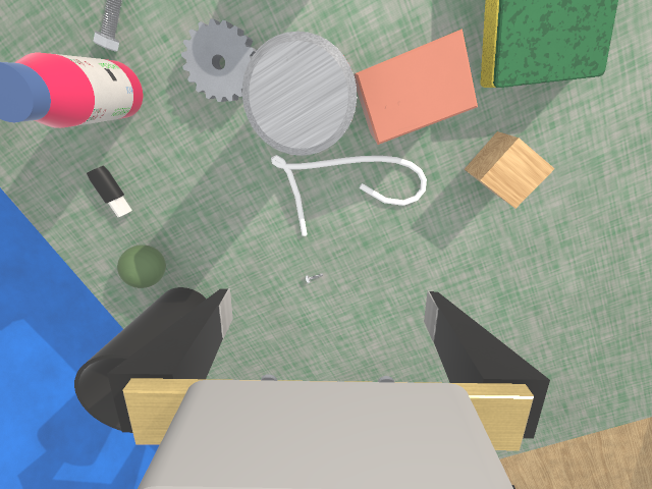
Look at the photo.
Q: Kindly provide the distance between the gear located at x=209, y=59 and the ball located at x=142, y=266.
1: 0.18 m
2: 0.09 m
A: 1
Q: Kindly provide the distance between the can located at x=299, y=93 and the cube located at x=508, y=168.
1: 0.39 m
2: 0.18 m
3: 0.27 m
4: 0.57 m
A: 2
Q: Kindly provide the distance between the bottle located at x=67, y=90 and the point at x=591, y=212.
1: 0.22 m
2: 0.07 m
3: 0.12 m
4: 0.41 m
A: 4
Q: Kindly provide the distance between the bolt located at x=313, y=277 and the block located at x=417, y=88.
1: 0.33 m
2: 0.58 m
3: 0.19 m
A: 3
Q: Kindly provide the distance between the point at x=328, y=254 and the point at x=364, y=370.
1: 0.27 m
2: 0.15 m
A: 2
Q: Kindly provide the distance between the point at x=560, y=328 and the point at x=129, y=211.
1: 0.43 m
2: 0.20 m
A: 1
